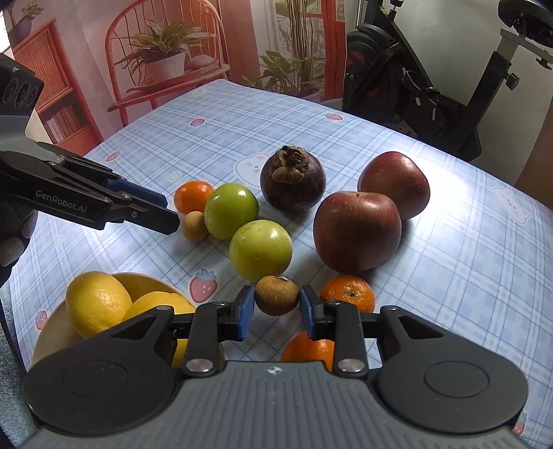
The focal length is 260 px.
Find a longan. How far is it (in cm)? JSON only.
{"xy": [276, 295], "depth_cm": 13.1}
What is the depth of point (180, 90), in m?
0.787
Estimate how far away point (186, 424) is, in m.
0.037
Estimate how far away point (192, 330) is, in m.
0.074
